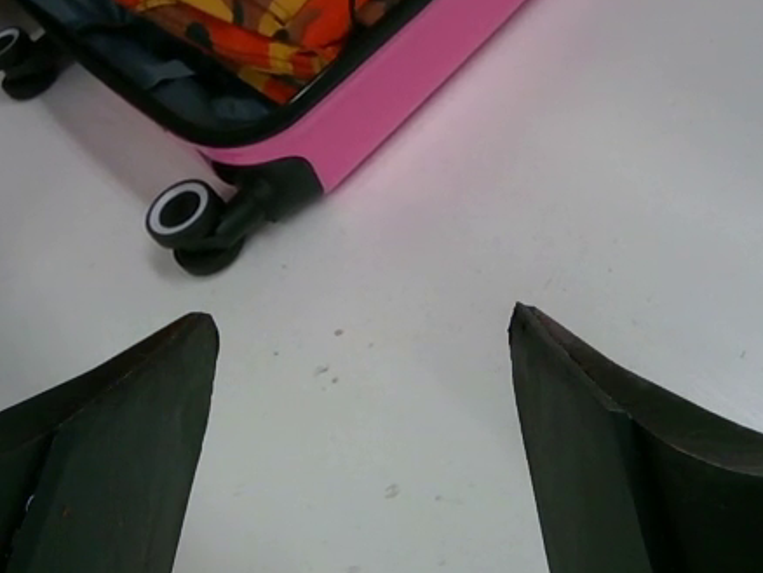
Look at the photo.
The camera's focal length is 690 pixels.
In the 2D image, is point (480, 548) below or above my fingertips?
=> below
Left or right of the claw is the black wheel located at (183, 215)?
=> left
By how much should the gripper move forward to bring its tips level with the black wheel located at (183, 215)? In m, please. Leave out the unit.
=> 0.239
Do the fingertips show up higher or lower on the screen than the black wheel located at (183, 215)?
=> lower
